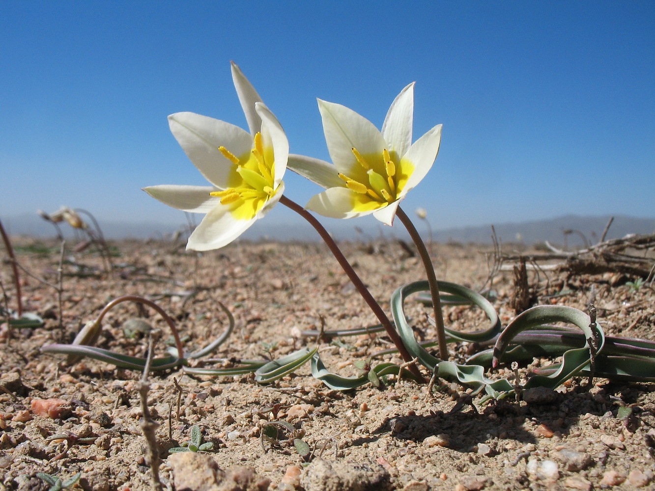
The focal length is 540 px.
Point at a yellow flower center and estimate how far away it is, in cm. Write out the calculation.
Location: (249, 180)
Edge pixels: (238, 219), (261, 133)
Size in pixels = sqrt((261 - 238)^2 + (219 - 133)^2) = 89 px
Physical size ≈ 3.2 cm
Distance = focal length * physical size / size in pixels = 540 * 3.2 / 89 = 19.4 cm
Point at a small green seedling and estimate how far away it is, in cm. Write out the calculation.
Location: (193, 443)
Edge pixels: (168, 451), (212, 442)
Size in pixels = sqrt((212 - 168)^2 + (451 - 442)^2) = 45 px
Physical size ≈ 1.5 cm
Distance = focal length * physical size / size in pixels = 540 * 1.5 / 45 = 18.0 cm
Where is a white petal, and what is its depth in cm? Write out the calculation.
Location: (274, 140)
Edge pixels: (263, 103), (281, 181)
Size in pixels = sqrt((281 - 263)^2 + (181 - 103)^2) = 80 px
Physical size ≈ 2.6 cm
Distance = focal length * physical size / size in pixels = 540 * 2.6 / 80 = 17.6 cm
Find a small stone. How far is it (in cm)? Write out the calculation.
Location: (51, 408)
Edge pixels: (31, 406), (71, 410)
Size in pixels = sqrt((71 - 31)^2 + (410 - 406)^2) = 40 px
Physical size ≈ 1.6 cm
Distance = focal length * physical size / size in pixels = 540 * 1.6 / 40 = 21.6 cm
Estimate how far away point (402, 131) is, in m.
0.191
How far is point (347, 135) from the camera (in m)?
0.192
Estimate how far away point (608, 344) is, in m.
0.189
